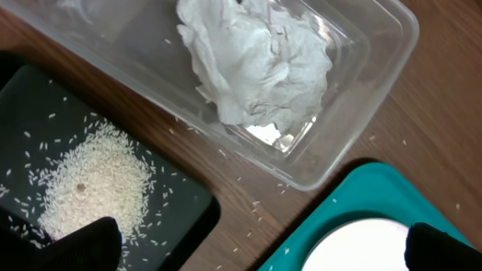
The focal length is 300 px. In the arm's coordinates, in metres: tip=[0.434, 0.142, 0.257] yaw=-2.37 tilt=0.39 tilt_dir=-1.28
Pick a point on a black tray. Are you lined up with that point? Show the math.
Black tray: at (15, 95)
Where the gripper would land: (225, 139)
Gap right in the image ≈ -0.213 m
Gap up in the image ≈ 0.040 m
Image right, in the arm's axes = (cos(yaw), sin(yaw)) = (cos(-2.37), sin(-2.37)) = (-0.717, -0.697)
Image up, in the arm's axes = (-sin(yaw), cos(yaw)) = (0.697, -0.717)
Move = gap right × image right + gap up × image up = -0.213 × (-0.717, -0.697) + 0.040 × (0.697, -0.717) = (0.181, 0.120) m
New position = tip + move = (0.434, 0.142) + (0.181, 0.120) = (0.615, 0.262) m
Distance to move = √(0.181² + 0.120²) = 0.217 m
Lined up (within 0.02 m)? 0.217 ≥ 0.02, so no
